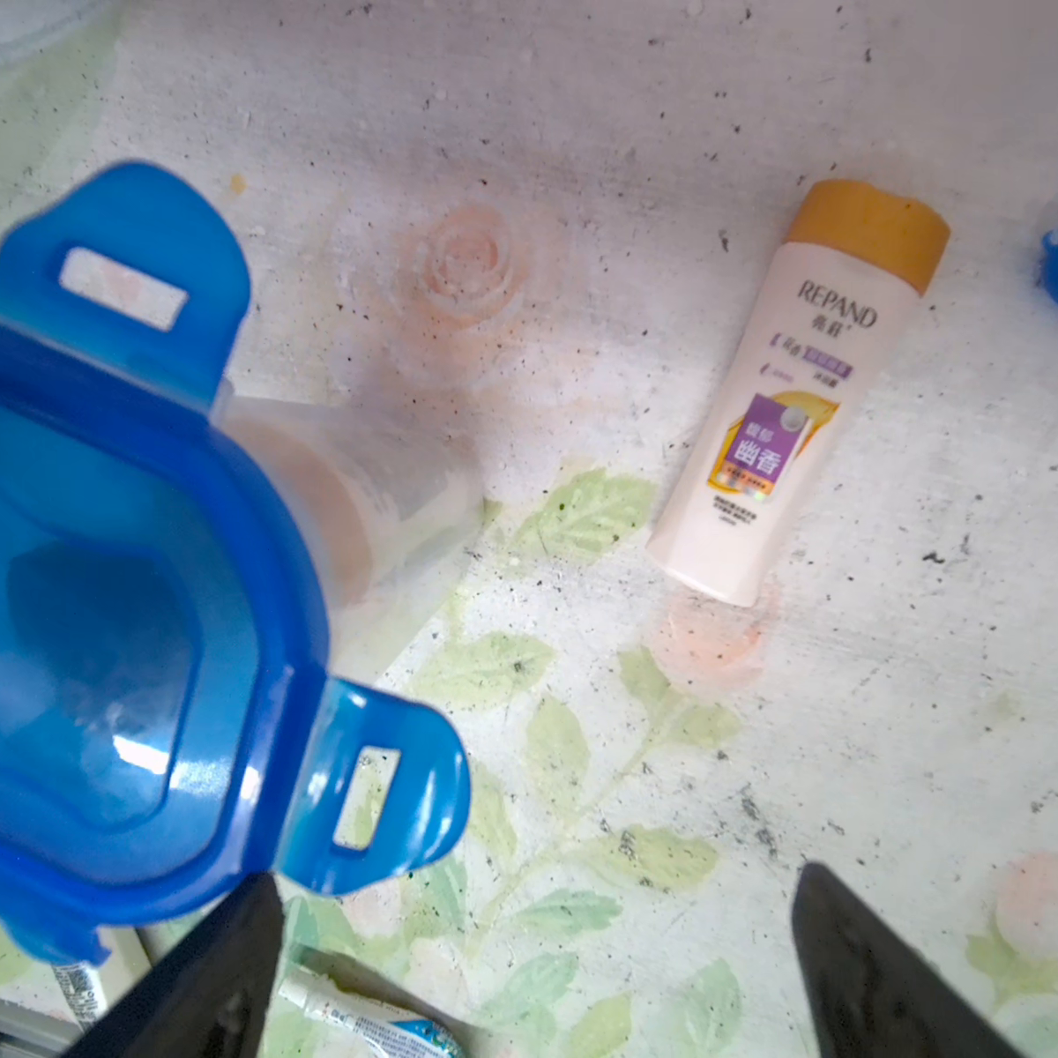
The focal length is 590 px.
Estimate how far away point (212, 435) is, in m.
0.083
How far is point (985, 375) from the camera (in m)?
0.192
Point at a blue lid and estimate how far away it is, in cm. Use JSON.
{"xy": [23, 490], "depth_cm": 8.3}
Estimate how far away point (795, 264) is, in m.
0.176
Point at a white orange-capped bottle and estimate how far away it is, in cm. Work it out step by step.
Pixel: (858, 258)
Endpoints: (736, 356), (847, 417)
Size in pixels = √((847 - 736)² + (417 - 356)²) = 127 px
Physical size ≈ 3.7 cm
Depth = focal length · physical size / size in pixels = 590 · 3.7 / 127 = 17.2 cm
